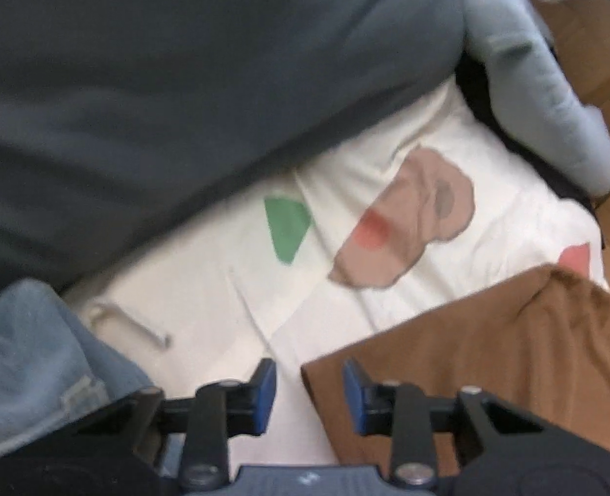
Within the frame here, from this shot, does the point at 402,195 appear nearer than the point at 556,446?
No

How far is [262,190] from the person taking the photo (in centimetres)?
28.0

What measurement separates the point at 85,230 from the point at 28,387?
0.102 m

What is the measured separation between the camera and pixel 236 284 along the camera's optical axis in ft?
0.773

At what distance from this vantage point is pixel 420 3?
0.216m

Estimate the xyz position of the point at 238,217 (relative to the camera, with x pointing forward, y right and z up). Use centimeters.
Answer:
(26.5, -4.8, 2.3)

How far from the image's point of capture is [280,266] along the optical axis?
9.82 inches

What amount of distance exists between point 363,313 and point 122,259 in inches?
6.69

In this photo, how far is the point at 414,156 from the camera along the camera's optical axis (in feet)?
0.925

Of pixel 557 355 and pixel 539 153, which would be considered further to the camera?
pixel 539 153

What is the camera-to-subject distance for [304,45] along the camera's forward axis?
0.199 meters

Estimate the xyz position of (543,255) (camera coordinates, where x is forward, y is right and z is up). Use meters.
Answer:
(0.261, 0.200, -0.002)

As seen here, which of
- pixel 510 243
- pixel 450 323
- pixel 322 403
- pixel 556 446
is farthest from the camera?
pixel 510 243

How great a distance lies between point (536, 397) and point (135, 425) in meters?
0.258

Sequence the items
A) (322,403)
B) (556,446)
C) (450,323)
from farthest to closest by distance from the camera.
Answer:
(450,323) → (322,403) → (556,446)

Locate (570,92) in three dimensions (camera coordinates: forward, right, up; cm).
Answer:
(25.6, 24.8, 15.6)

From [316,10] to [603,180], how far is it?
1.134 ft

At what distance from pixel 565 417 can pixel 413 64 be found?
296mm

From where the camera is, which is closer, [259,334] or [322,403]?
[322,403]

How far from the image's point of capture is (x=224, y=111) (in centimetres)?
20.1

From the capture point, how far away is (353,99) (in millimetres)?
243

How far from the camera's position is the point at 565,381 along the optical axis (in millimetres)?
223

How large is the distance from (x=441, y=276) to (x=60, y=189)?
252 mm
